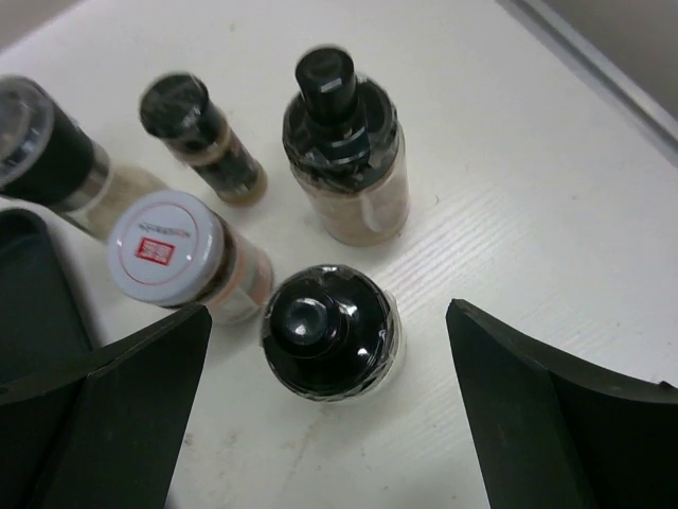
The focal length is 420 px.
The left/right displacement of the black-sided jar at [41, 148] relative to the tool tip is 5.5 inches left.
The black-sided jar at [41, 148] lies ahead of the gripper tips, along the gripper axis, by 3.6 inches.
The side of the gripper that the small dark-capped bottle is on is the left.
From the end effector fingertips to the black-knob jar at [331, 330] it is 0.3 inches.
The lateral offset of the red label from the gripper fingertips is 3.2 inches left.
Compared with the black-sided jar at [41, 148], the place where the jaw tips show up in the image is lower.
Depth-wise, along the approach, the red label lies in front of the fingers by 2.2 inches.
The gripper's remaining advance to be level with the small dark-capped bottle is 4.6 inches.
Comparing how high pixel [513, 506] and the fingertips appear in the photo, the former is lower.
